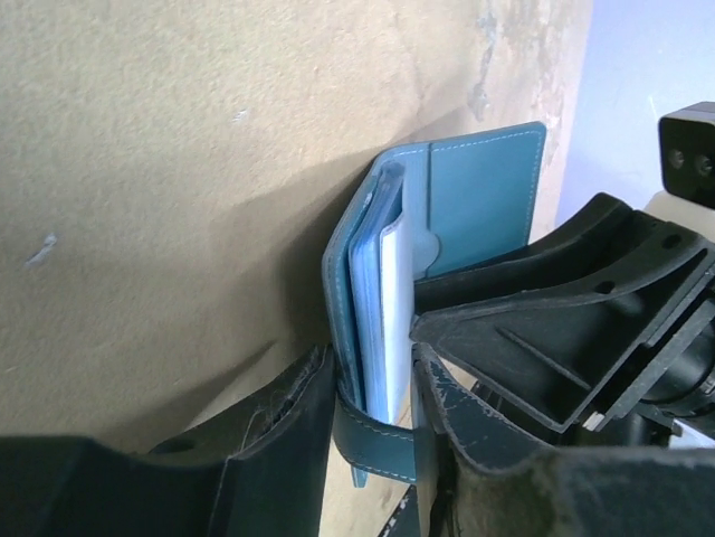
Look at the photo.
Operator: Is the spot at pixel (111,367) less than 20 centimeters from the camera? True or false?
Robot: True.
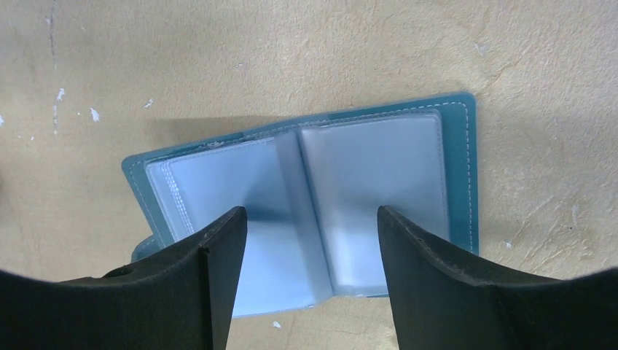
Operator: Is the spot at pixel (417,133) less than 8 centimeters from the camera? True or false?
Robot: False.
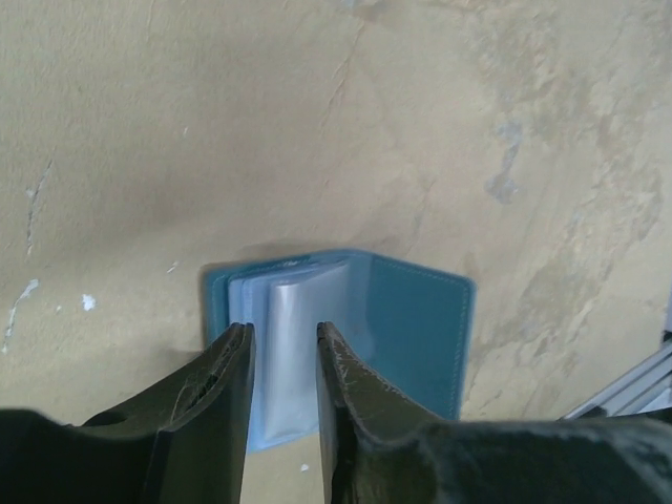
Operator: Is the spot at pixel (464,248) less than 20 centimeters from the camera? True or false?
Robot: False.
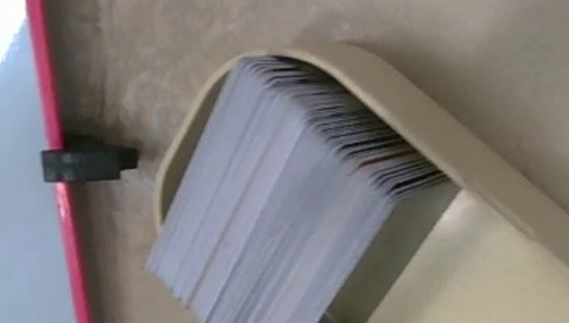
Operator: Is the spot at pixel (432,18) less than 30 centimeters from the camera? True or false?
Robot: True.
